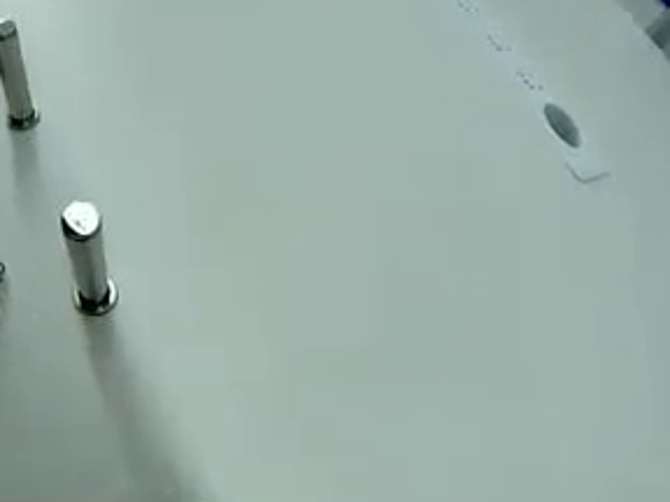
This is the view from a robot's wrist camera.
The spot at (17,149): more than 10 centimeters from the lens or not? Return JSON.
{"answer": true}
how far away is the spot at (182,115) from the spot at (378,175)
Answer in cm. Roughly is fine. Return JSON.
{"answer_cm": 10}
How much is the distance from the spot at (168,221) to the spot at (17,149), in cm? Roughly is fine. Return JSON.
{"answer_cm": 8}
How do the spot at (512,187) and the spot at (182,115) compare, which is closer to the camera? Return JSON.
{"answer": "spot at (182,115)"}
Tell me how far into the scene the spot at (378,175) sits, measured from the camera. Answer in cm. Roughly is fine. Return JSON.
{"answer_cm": 25}
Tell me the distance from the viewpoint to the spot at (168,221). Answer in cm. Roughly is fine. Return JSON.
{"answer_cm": 19}
